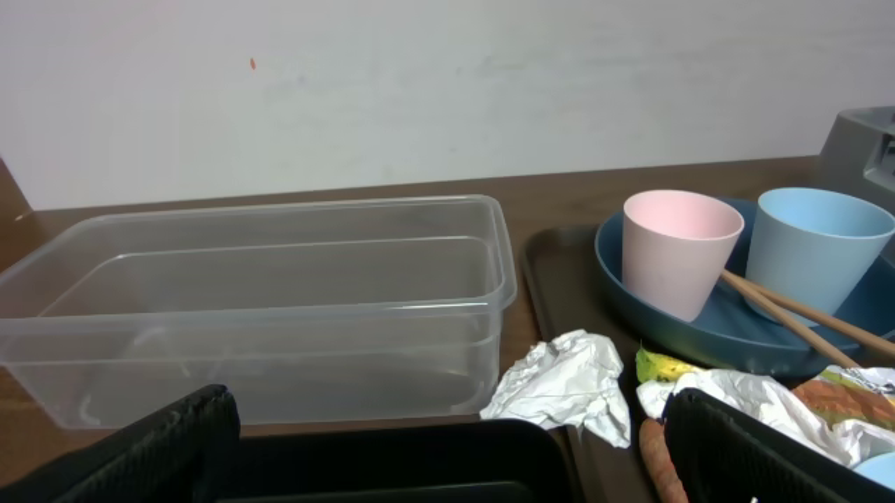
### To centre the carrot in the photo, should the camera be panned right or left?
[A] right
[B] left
[A] right

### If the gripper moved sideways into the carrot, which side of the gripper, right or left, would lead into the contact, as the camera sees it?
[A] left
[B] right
[B] right

